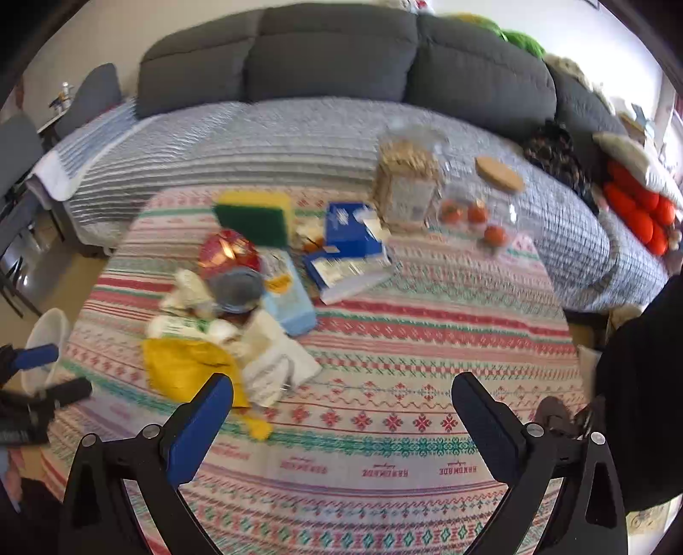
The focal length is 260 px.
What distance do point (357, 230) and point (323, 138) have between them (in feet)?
0.866

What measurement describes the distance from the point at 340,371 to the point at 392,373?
0.168 ft

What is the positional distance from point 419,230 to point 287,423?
305 mm

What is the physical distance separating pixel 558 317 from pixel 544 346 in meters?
0.078

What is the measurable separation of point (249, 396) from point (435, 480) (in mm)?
184

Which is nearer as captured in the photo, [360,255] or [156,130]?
[360,255]

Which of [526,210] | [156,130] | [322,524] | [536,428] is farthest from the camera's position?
[156,130]

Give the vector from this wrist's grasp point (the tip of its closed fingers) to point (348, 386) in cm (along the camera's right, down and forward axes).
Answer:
(0.4, 4.4, 10.8)

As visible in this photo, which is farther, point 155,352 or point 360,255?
point 360,255

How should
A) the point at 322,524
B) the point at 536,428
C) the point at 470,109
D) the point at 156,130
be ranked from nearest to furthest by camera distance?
1. the point at 536,428
2. the point at 322,524
3. the point at 156,130
4. the point at 470,109

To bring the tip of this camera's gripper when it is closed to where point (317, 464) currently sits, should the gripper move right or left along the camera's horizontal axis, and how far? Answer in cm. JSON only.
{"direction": "left", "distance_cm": 2.3}

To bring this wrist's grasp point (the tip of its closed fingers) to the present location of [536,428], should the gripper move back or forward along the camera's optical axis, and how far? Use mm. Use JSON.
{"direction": "back", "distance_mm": 68}

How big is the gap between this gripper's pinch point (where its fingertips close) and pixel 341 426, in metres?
0.115

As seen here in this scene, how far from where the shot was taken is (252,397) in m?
0.212

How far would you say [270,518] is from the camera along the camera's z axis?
160mm

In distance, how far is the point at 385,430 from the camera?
0.705 feet

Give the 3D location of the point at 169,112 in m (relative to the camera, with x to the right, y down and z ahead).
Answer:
(-0.687, -0.742, 0.666)

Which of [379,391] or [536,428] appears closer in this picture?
[536,428]

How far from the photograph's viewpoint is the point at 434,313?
0.959 ft

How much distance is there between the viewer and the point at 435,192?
1.016ft

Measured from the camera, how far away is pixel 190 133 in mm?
512

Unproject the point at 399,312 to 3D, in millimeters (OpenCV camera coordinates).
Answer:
(62, 14, 290)

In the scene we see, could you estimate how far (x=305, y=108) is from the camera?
1.968 ft

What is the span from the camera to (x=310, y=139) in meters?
0.427

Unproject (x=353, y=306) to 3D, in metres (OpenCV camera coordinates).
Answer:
(0.011, 0.007, 0.291)

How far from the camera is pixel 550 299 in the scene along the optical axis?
13.11 inches

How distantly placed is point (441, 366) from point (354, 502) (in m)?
0.158
